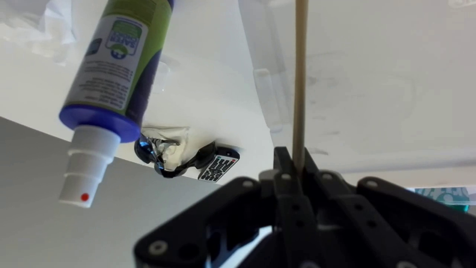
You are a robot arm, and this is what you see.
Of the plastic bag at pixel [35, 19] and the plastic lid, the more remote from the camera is the plastic bag.
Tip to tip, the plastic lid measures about 4.9 centimetres.
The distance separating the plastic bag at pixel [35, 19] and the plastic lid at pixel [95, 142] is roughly 13.6 centimetres.
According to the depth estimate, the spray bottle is 16.9 centimetres from the camera.
